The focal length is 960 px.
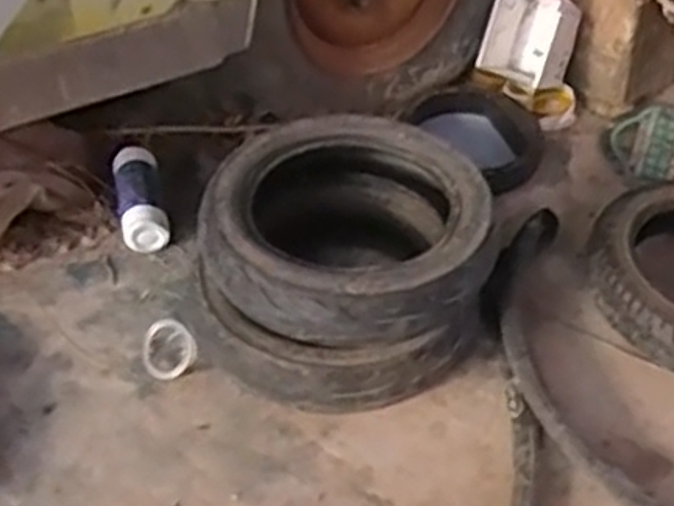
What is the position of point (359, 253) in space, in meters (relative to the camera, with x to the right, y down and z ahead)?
(0.035, 0.004, 1.372)

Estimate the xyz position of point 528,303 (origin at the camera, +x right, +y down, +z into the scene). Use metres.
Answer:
(0.274, 0.074, 1.349)

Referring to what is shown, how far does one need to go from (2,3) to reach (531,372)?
2.437 ft

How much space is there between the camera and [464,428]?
1.168 m

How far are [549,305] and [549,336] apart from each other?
58 millimetres

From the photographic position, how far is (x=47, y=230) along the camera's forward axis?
137.3cm

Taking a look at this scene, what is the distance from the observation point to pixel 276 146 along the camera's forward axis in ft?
4.202

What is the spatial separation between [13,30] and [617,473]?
852mm

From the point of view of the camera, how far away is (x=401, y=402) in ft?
3.907

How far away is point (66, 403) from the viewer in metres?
1.205

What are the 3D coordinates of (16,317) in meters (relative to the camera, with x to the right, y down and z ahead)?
(-0.425, 0.090, 1.312)

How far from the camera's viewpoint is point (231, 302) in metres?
1.162

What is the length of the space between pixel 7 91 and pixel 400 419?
0.611 m

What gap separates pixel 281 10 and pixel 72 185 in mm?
402

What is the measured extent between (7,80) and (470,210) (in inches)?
22.54

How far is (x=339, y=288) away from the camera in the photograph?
1.115m

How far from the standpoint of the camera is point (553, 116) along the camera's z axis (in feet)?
5.396

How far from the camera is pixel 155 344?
4.077 feet
